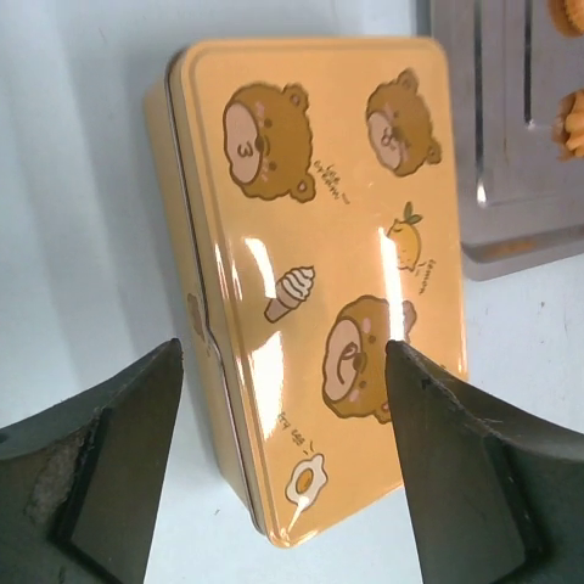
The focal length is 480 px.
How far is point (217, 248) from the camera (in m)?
0.15
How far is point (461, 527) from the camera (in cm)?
8.5
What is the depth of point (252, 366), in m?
0.17
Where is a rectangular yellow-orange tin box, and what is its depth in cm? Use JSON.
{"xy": [303, 151], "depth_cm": 16.3}
